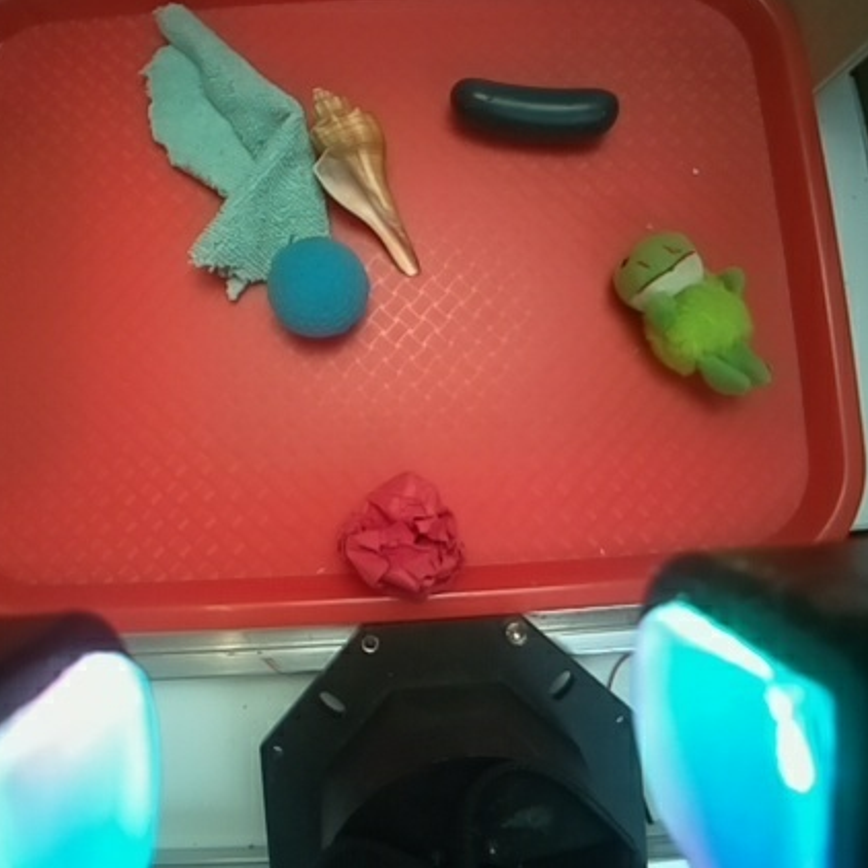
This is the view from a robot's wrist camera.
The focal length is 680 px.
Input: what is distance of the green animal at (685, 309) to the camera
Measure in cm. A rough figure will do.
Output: 27 centimetres.
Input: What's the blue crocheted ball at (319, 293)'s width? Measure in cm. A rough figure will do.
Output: 4 centimetres.
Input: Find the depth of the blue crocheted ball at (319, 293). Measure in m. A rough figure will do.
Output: 0.26 metres.
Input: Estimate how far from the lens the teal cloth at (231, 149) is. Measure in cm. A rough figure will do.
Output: 29 centimetres.
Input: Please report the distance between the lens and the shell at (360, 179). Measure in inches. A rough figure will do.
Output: 11 inches.
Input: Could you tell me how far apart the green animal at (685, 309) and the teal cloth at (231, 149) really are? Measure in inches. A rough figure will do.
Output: 8 inches.
